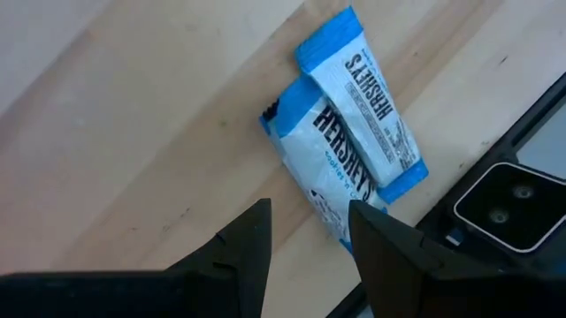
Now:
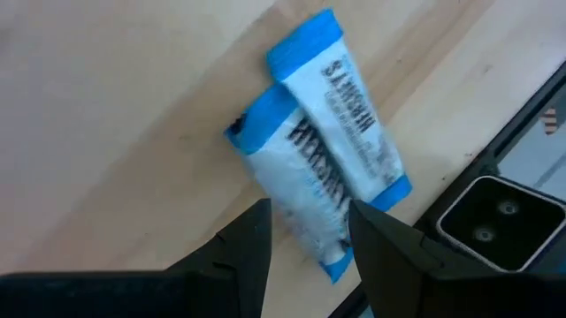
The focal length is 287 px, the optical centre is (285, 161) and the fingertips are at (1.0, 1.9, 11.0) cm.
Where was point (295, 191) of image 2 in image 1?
[319, 172]
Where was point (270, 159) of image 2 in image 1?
[297, 143]
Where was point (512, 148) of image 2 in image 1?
[532, 137]
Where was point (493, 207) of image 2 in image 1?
[509, 191]
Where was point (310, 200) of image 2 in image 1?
[332, 180]
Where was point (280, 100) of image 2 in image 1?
[307, 90]
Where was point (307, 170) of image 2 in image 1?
[330, 153]
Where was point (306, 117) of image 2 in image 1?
[329, 105]
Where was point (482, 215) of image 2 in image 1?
[497, 199]
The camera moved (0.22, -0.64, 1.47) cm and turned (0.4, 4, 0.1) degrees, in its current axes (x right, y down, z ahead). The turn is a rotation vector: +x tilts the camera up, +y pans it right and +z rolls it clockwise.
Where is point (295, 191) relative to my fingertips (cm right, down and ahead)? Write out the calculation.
Same point in image 1: (319, 172)
Lens distortion: small
Without the rotation = (319, 172) rotated by (-0.4, -4, -0.1) degrees = (299, 174)
Shift in y = 174 - 191 = -17 px
Pixels from centre = 174 - 161 = 13 px
Depth = (focal length * move down - pixels from centre * move ahead) / shift = (287 * (-0.64) - 13 * 1.47) / (-17) = (-183.68 - 19.11) / (-17) = -202.79 / (-17) = 11.9 cm
Right of the camera = (x - centre x) * depth / focal length = (295 - 285) * 11.9 / 287 = 0.4 cm
Down from the camera = (y - centre y) * depth / focal length = (191 - 161) * 11.9 / 287 = 1.2 cm
Offset = (right, down, depth) - fingertips = (0.4, 1.2, 11.9) - (1.0, 1.9, 11.0) = (-0.6, -0.7, 0.9) cm
Between the fingers? maybe
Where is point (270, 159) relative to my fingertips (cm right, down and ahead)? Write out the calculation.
Same point in image 1: (297, 143)
Lens distortion: small
Without the rotation = (297, 143) rotated by (-0.4, -4, -0.1) degrees = (277, 145)
Shift in y = 145 - 159 = -14 px
Pixels from centre = 145 - 161 = -16 px
Depth = (focal length * move down - pixels from centre * move ahead) / shift = (287 * (-0.64) - (-16) * 1.47) / (-14) = (-183.68 - (-23.52)) / (-14) = -160.16 / (-14) = 11.4 cm
Right of the camera = (x - centre x) * depth / focal length = (270 - 285) * 11.4 / 287 = -0.6 cm
Down from the camera = (y - centre y) * depth / focal length = (159 - 161) * 11.4 / 287 = -0.1 cm
Offset = (right, down, depth) - fingertips = (-0.6, -0.1, 11.4) - (1.0, 1.9, 11.0) = (-1.6, -2.0, 0.4) cm
Between the fingers? maybe
